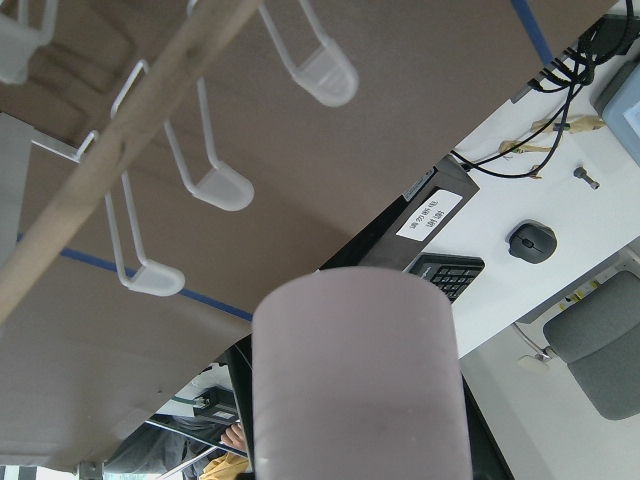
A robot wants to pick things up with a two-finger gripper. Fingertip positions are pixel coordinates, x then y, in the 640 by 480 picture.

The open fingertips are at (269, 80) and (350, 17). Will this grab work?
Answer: Yes

